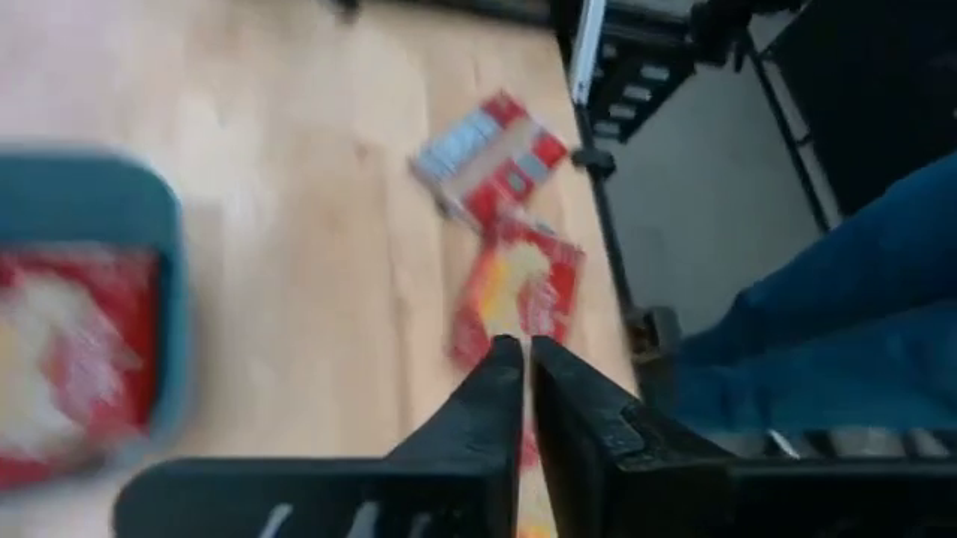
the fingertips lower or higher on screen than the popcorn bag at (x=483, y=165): lower
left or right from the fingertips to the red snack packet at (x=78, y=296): left
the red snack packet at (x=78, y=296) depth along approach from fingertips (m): 0.190
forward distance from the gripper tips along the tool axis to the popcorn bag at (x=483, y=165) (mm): 411
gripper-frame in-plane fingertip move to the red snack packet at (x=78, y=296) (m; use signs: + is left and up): +0.273, -0.065
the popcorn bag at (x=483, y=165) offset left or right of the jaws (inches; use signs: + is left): +0.4
